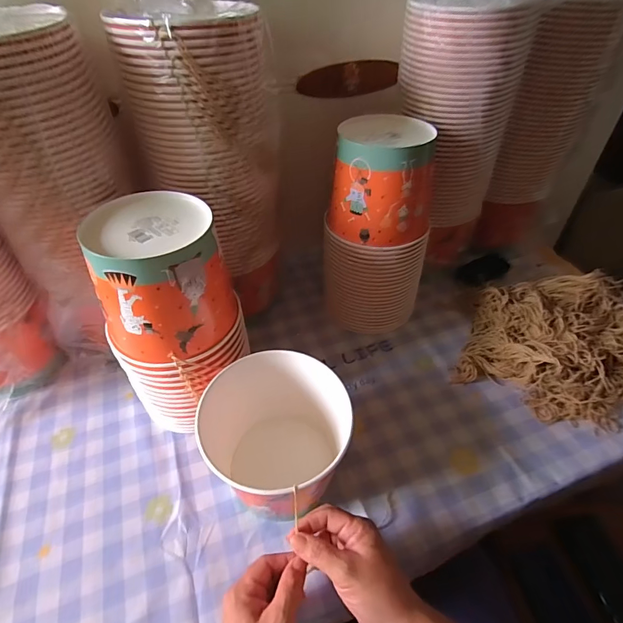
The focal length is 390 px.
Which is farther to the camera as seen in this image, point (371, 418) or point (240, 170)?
point (371, 418)

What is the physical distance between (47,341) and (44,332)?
0.016 m

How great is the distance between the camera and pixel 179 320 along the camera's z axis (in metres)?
0.411

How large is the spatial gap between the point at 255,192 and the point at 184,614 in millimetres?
488

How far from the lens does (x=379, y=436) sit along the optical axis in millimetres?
542

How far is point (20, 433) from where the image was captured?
54.8 centimetres

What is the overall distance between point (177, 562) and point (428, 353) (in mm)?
451

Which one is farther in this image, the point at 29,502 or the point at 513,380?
the point at 513,380

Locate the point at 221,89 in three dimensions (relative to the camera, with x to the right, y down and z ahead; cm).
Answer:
(-9.7, -24.0, 42.1)

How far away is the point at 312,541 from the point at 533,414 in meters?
0.382

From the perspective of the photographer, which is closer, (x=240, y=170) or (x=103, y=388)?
(x=240, y=170)

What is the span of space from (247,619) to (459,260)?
26.05 inches

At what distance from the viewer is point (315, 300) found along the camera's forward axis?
734 mm

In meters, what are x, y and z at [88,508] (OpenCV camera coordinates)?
(-0.272, 0.240, 0.475)

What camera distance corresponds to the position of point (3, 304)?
50.6 centimetres

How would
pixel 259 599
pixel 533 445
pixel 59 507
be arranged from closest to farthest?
pixel 259 599
pixel 59 507
pixel 533 445

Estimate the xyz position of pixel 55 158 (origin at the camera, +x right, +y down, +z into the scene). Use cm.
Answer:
(-26.1, -15.6, 39.7)

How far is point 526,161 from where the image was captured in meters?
0.689

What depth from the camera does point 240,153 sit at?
18.64 inches

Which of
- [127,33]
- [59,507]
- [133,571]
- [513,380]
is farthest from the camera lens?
[513,380]

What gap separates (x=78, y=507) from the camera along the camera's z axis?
0.475m

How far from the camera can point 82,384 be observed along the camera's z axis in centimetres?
61.0

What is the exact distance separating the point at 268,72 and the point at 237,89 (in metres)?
0.064
